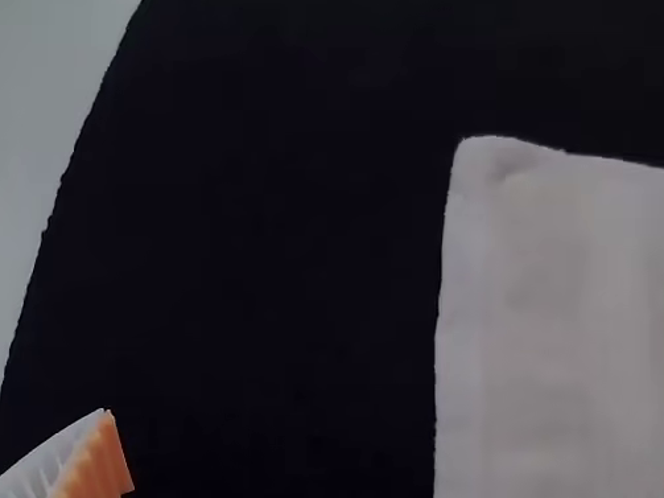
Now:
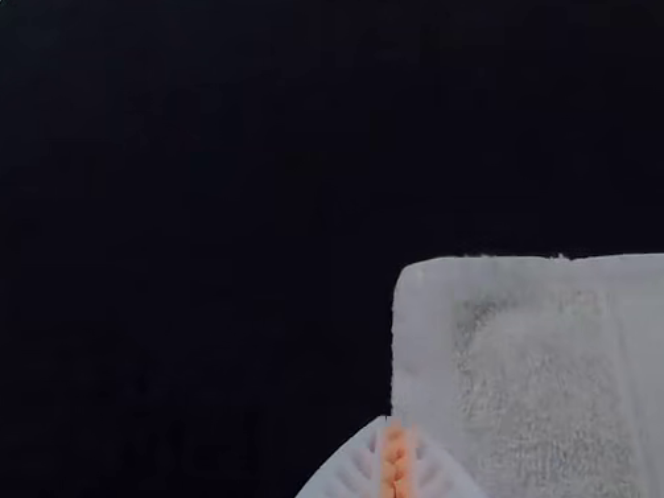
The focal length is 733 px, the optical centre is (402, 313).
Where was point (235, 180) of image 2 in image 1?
[368, 72]
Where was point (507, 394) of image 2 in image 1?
[517, 216]
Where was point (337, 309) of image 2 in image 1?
[423, 154]
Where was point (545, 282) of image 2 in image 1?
[553, 162]
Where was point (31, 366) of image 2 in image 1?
[210, 158]
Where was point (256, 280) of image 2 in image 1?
[375, 130]
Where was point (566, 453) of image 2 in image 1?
[546, 254]
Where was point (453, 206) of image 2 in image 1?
[505, 111]
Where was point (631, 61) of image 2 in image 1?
[645, 49]
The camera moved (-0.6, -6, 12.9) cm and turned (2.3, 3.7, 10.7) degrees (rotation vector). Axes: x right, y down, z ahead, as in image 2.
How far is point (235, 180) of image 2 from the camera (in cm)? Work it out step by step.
In image 1: (368, 72)
Lens distortion: too large to triangulate
Estimated depth ~ 24.8 cm
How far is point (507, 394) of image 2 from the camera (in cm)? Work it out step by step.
In image 1: (517, 216)
Lens distortion: small
Without the rotation = (517, 216) rotated by (-2.3, -3.7, -10.7) degrees = (452, 231)
Disparity in y = 231 - 394 = -163 px
Pixels from centre = 231 - 313 = -82 px
Depth = (focal length * move down - pixels from centre * move ahead) / disparity = (733 * (-6) - (-82) * 12.9) / (-163) = (-4398 - (-1057.8)) / (-163) = -3340.2 / (-163) = 20.5 cm
